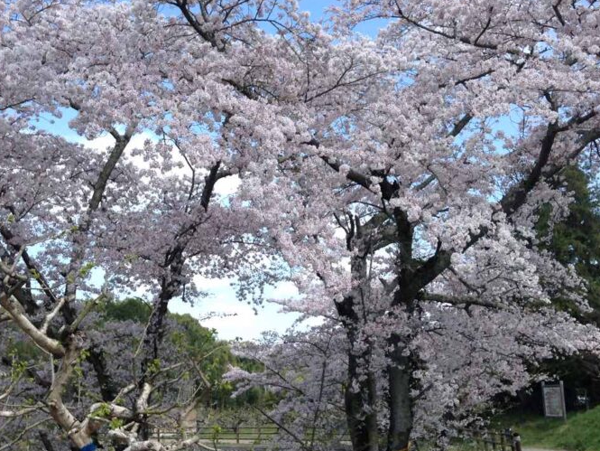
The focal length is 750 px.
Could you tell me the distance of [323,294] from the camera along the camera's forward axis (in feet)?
29.9

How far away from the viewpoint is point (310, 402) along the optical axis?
38.1 ft

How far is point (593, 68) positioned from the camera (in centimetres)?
951

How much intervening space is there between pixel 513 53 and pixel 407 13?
1707 millimetres

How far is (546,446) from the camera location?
929 inches

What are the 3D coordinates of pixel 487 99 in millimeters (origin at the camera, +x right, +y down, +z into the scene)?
(2244, -1503, 9123)

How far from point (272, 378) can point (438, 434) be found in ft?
9.09

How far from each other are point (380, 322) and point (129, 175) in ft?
13.3

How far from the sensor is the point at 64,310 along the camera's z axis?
8.65 meters

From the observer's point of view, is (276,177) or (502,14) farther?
(502,14)

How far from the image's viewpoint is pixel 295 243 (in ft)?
26.9

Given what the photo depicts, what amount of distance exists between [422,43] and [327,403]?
5509mm

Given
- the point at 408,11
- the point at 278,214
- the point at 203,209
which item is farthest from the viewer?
the point at 408,11

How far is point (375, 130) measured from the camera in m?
9.34

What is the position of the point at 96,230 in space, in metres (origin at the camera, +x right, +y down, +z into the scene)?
(-2.61, 0.06, 9.50)

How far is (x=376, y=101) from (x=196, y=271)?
324 cm

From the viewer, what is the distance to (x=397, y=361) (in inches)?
413

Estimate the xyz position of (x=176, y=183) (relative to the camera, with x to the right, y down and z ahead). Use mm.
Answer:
(-1620, -556, 9785)

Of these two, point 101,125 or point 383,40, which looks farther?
point 383,40

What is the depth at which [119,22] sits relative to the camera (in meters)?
9.28

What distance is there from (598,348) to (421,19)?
18.0ft

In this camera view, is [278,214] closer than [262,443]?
Yes

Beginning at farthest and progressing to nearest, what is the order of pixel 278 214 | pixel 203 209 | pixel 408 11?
1. pixel 408 11
2. pixel 203 209
3. pixel 278 214
